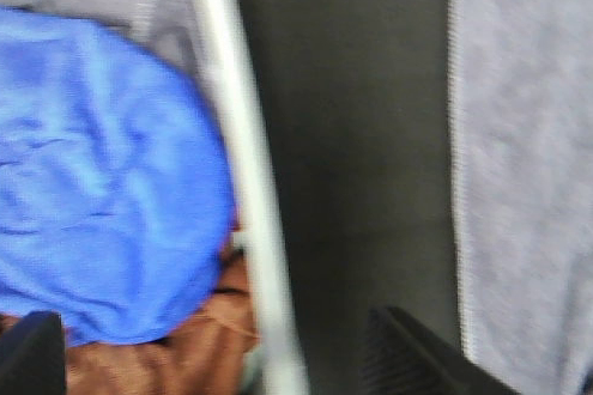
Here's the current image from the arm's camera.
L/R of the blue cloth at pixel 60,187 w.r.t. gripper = Left
